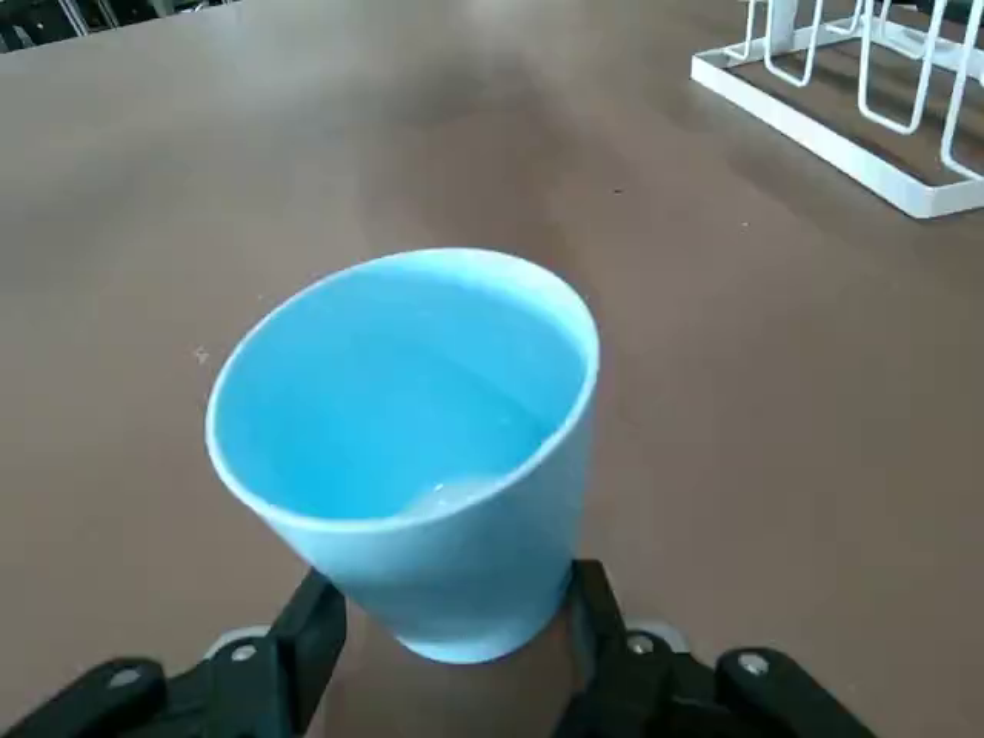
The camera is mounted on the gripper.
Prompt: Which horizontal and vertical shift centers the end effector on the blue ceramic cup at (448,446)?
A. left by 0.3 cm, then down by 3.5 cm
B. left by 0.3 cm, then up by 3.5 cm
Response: B.

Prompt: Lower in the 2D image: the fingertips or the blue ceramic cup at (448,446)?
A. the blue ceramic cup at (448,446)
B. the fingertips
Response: B.

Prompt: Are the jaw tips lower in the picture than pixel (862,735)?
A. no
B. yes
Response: A.

